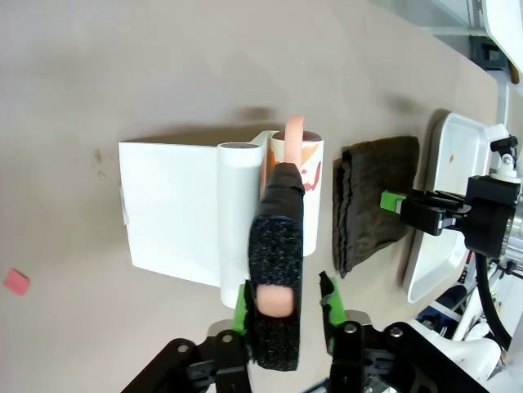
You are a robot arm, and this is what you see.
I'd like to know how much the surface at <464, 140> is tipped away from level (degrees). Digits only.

5

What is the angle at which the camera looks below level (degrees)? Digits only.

54

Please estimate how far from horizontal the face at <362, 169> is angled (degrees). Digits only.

2

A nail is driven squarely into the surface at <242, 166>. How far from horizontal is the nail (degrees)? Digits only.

63

